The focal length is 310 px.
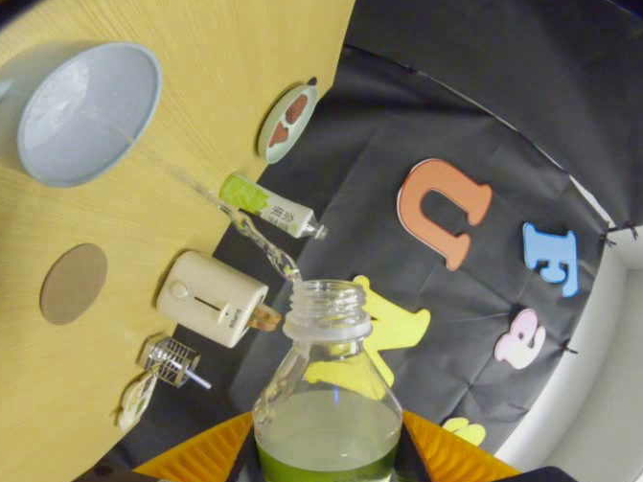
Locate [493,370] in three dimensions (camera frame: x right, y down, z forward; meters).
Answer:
(0.593, 0.483, 0.844)

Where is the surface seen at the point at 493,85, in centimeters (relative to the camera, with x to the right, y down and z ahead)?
(48.7, -55.6, 68.7)

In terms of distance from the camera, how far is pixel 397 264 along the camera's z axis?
80.7 cm

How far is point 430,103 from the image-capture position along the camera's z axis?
80.5cm

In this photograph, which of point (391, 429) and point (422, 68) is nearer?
point (391, 429)

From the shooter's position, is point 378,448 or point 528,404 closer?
point 378,448

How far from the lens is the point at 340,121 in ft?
2.557

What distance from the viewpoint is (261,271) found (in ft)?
2.484

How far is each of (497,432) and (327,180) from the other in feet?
4.018

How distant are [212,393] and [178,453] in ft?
2.631

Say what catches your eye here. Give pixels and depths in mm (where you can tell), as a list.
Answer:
- small green-and-white tube (267,206): 532 mm
- round patterned dish (287,121)
- round brown coaster (74,283)
- light blue cup (80,114)
- clear bottle (327,416)

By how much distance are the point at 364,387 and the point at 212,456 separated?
67 mm

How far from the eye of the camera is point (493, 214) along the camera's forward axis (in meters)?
0.853

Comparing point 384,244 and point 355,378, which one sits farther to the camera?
point 384,244

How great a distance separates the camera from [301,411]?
0.095m

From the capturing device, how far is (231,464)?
0.077 m

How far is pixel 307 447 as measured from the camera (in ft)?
0.282

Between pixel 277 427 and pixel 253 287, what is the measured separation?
40.8cm
